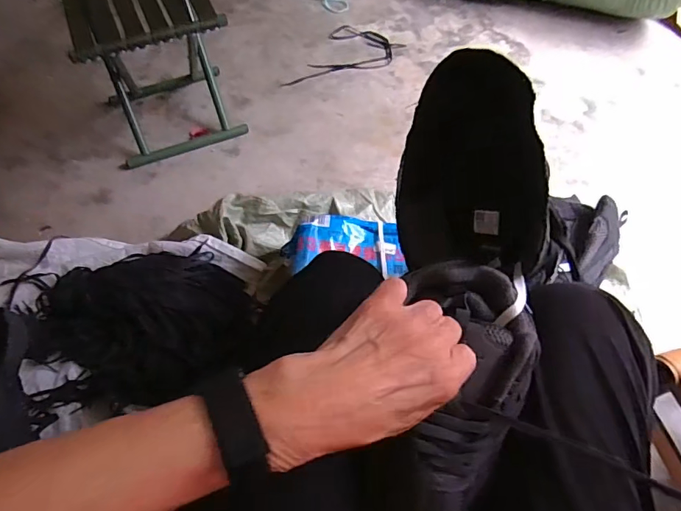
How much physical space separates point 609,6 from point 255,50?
1.008 metres

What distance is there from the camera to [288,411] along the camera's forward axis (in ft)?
0.751

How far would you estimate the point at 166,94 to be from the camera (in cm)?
125.5

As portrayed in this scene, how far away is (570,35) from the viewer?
142.9 centimetres

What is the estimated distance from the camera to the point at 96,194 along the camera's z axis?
3.333ft

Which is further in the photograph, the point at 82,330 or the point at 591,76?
the point at 591,76

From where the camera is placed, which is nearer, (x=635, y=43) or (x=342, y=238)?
(x=342, y=238)

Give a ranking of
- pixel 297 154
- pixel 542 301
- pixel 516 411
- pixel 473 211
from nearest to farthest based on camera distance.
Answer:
pixel 516 411
pixel 542 301
pixel 473 211
pixel 297 154

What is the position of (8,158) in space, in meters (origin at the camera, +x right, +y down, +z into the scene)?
(-0.886, -0.256, 1.174)

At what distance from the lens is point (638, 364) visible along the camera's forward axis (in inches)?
15.57

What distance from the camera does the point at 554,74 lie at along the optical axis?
4.362 ft

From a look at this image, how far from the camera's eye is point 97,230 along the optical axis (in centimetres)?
100.3

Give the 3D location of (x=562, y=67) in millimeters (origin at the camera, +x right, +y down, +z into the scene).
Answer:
(610, -516, 1347)

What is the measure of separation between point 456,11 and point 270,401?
1549mm

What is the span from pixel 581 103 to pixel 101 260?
124.9cm

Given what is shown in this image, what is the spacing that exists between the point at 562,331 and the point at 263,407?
0.274 metres

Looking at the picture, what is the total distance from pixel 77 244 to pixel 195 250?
0.949 feet

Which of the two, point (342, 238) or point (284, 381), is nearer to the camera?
point (284, 381)

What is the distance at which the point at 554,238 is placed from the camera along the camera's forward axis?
48.1 cm

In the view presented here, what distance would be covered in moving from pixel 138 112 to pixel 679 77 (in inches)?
57.57

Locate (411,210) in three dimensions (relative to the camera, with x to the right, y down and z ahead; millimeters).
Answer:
(79, -49, 533)

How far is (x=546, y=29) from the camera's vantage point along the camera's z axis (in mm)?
1434

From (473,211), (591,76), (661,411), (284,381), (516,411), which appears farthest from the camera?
(591,76)
